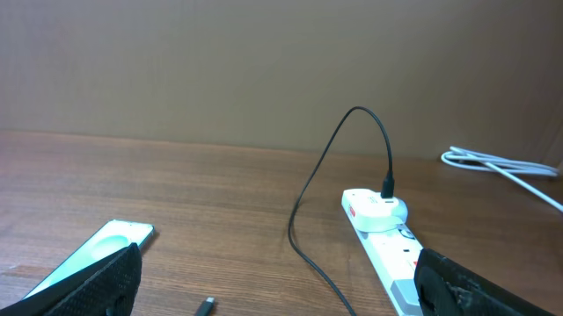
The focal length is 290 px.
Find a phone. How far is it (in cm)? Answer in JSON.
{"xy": [120, 233], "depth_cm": 36.2}
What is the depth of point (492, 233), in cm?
41.2
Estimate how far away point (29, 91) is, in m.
0.64
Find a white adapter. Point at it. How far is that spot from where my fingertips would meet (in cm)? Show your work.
Where the fingertips would meet: pixel (278, 261), depth ~ 9.5 cm
White adapter: pixel (378, 214), depth ~ 35.4 cm
Ahead = object depth - fingertip depth = 35.4 - 9.5 = 25.9 cm
Right of the fingertips ~ 12.4 cm
Down from the fingertips ~ 3.7 cm
Distance = sqrt(ahead**2 + right**2 + down**2) = sqrt(25.9**2 + 12.4**2 + 3.7**2) = 29.0 cm
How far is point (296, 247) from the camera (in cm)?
36.6
